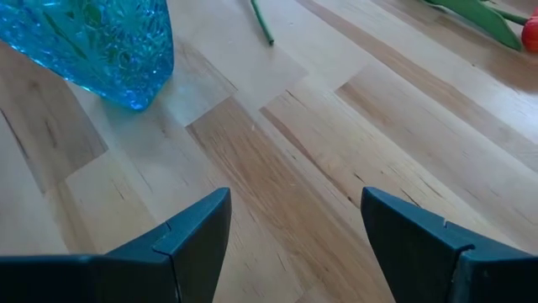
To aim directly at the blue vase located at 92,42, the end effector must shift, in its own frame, up.
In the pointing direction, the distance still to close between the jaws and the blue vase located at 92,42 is 3.6 centimetres.
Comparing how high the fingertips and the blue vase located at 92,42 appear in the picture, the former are lower.
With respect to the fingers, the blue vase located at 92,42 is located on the left.
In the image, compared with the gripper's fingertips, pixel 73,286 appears lower.
